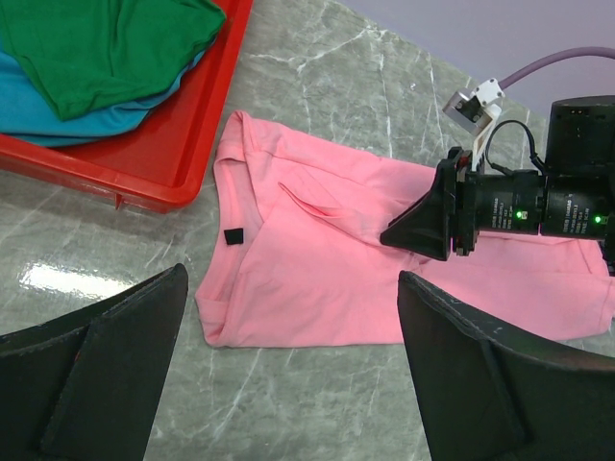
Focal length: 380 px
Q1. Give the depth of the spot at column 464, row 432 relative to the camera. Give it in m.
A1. ~0.085m

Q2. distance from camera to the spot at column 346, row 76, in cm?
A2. ~51.8cm

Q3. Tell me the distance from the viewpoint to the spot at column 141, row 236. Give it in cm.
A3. ~34.4cm

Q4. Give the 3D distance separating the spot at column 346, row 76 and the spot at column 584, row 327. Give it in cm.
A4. ~53.0cm

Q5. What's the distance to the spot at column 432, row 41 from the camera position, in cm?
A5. ~60.2cm

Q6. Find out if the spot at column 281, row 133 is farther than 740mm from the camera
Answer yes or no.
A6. No

